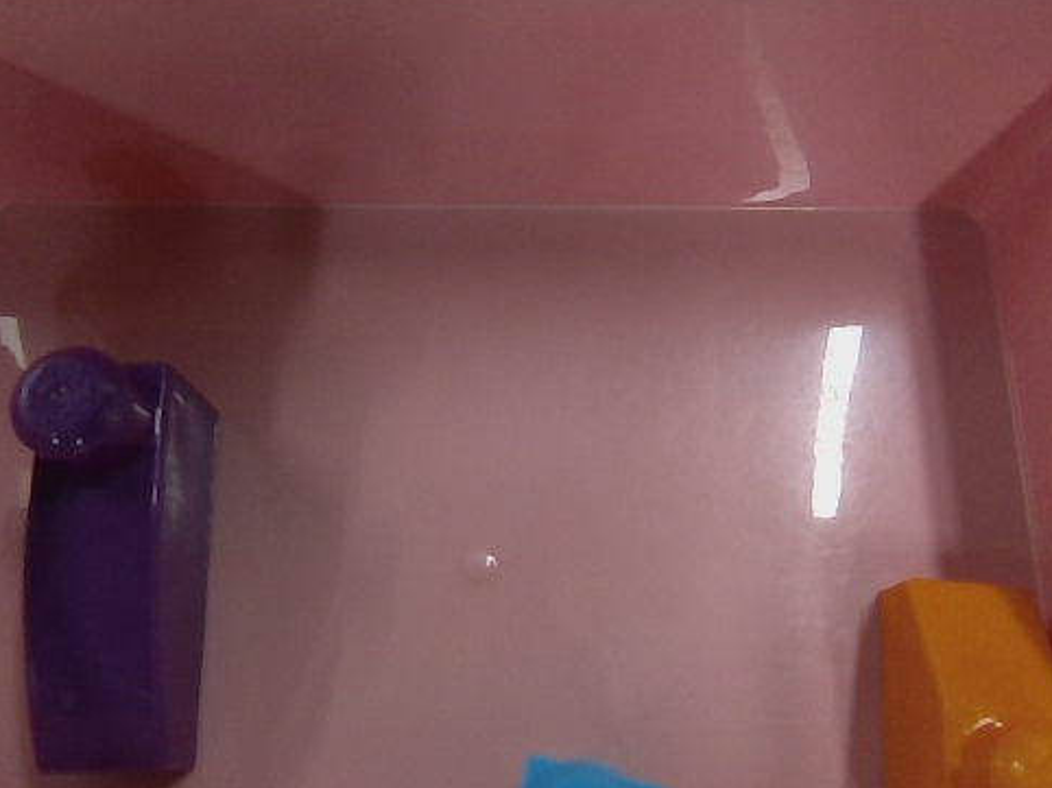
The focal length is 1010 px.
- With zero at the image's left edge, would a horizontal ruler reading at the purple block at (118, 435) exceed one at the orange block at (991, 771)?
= no
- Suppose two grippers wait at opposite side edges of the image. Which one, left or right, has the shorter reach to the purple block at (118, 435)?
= left
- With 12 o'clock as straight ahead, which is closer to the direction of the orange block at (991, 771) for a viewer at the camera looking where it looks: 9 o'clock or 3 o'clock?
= 3 o'clock
